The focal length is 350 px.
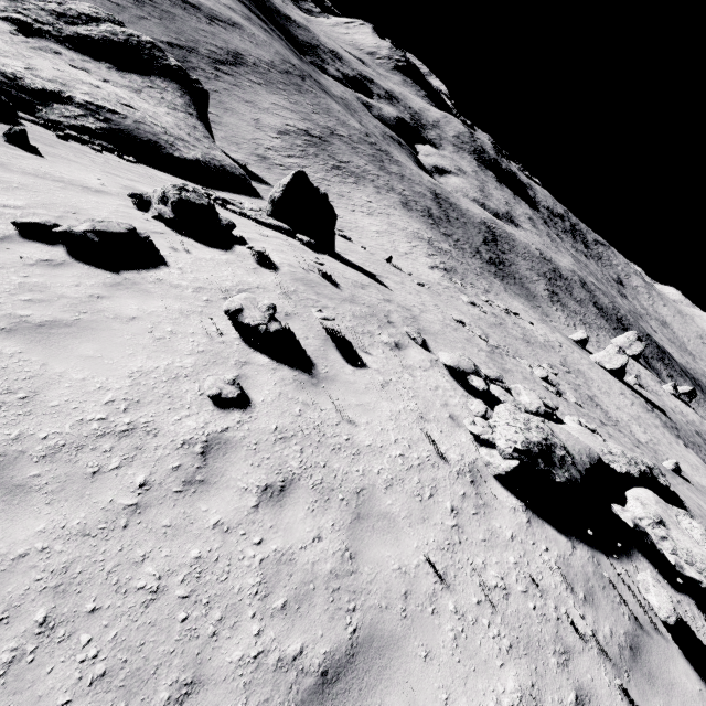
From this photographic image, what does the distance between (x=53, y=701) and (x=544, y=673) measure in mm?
4834

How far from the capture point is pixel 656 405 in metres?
36.2

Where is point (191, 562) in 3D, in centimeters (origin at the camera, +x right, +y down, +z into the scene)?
(-170, 220, 372)

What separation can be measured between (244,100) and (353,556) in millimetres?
61721

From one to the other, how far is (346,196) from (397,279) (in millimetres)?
28278

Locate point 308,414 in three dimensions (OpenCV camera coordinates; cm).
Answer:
(-73, 100, 577)

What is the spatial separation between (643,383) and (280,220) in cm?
6810

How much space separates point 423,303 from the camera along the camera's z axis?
16.9m

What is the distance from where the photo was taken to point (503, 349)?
18.5 metres

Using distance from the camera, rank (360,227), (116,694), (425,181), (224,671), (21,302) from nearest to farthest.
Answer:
1. (116,694)
2. (224,671)
3. (21,302)
4. (360,227)
5. (425,181)

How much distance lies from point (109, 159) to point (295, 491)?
706 inches

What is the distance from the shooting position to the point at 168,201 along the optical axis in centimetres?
917

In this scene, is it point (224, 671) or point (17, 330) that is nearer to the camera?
point (224, 671)

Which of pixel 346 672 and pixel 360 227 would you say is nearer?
pixel 346 672

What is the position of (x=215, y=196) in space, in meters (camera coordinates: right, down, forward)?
(-6.28, -7.14, 16.14)

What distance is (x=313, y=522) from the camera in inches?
177

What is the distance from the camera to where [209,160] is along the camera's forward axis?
24.0m

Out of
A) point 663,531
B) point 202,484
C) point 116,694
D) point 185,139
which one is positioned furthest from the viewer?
point 185,139

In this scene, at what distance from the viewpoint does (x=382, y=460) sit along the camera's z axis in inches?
217

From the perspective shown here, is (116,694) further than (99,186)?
No

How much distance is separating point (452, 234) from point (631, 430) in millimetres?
49883

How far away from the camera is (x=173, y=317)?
21.2ft

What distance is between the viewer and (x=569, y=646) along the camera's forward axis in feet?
14.3
